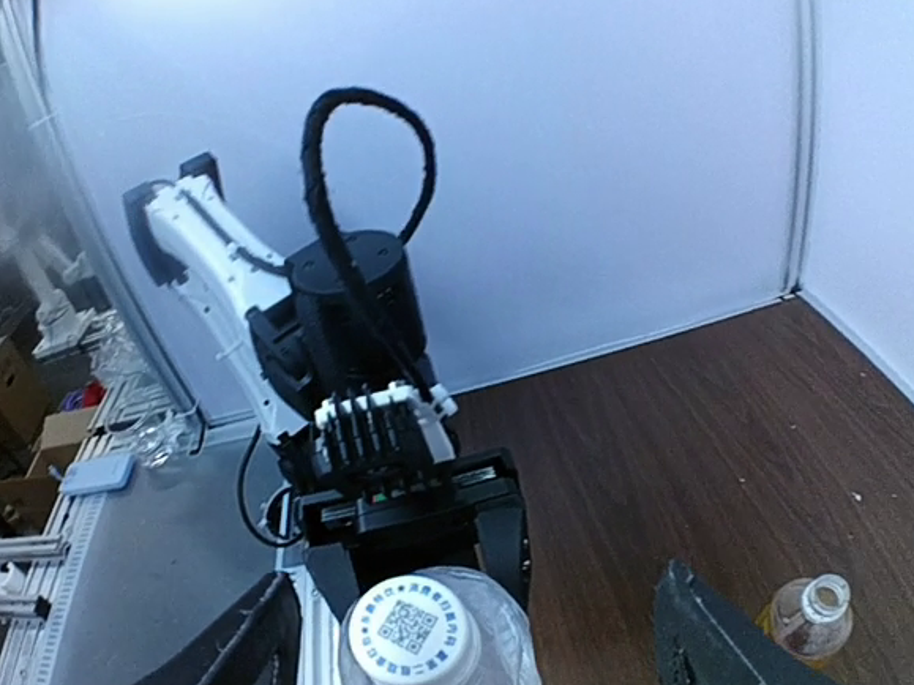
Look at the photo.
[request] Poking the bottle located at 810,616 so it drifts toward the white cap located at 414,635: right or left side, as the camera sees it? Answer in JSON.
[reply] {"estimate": "right"}
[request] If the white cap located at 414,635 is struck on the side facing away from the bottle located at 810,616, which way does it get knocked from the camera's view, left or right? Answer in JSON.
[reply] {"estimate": "right"}
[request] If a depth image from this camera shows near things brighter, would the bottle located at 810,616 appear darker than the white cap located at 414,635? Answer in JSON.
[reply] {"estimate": "yes"}
